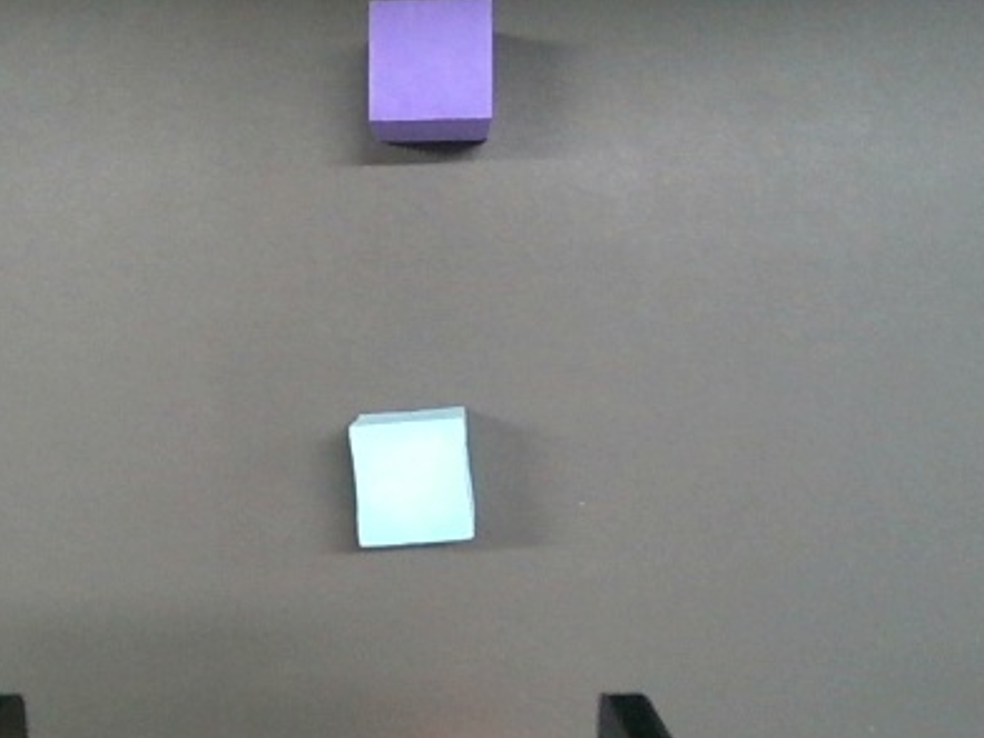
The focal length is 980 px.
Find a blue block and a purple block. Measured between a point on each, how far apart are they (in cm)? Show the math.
Blue block: pixel (410, 455), depth ≈ 51.4 cm
Purple block: pixel (427, 41), depth ≈ 48.1 cm
Difference in the image plane ≈ 20.8 cm
Depth difference = 51.4 - 48.1 = 3.3 cm
Total distance = √(difference in the image plane² + depth difference²) = √(20.8² + 3.3²) = 21.1 cm
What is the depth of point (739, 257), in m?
0.528
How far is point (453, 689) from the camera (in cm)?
56.1
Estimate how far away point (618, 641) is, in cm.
54.9
